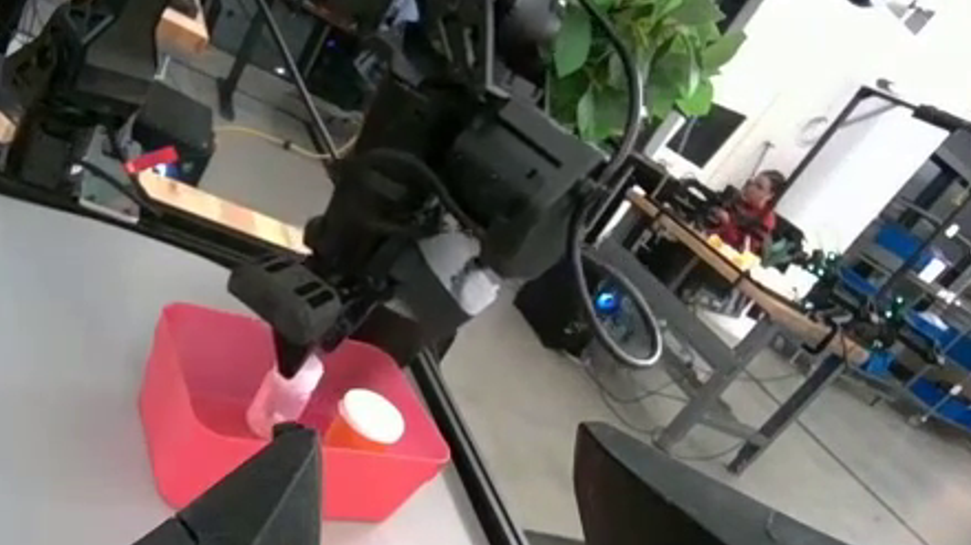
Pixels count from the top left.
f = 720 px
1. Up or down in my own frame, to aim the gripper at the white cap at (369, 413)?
down
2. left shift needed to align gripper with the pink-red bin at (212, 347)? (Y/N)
Y
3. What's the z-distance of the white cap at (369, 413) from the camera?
0.464m
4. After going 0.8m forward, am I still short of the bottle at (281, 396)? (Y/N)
N
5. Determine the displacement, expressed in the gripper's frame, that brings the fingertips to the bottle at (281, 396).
0.086m to the left / 0.138m down / 0.315m forward
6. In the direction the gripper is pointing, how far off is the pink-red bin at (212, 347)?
0.348m
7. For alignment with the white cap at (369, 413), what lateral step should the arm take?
0.030m to the left
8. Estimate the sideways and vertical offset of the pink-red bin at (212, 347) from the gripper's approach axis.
0.135m to the left / 0.118m down
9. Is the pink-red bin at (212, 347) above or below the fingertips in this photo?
above
